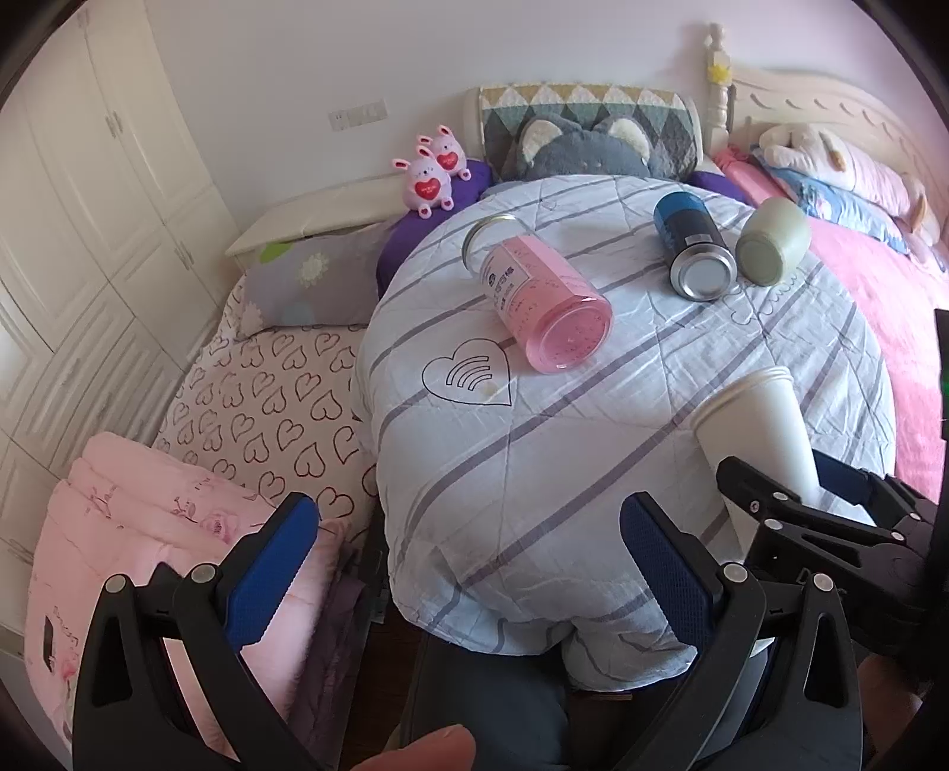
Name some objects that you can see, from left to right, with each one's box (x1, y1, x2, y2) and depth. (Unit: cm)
1. gray plush pillow: [239, 218, 398, 339], 98.9 cm
2. white wall socket: [329, 100, 388, 131], 110.0 cm
3. pink bunny toy: [392, 145, 454, 219], 71.0 cm
4. pink bunny toy: [418, 125, 471, 181], 81.7 cm
5. pink plastic jar: [461, 214, 613, 374], 21.5 cm
6. gray plush pillow: [517, 116, 651, 180], 81.2 cm
7. black and blue can: [654, 191, 737, 301], 24.7 cm

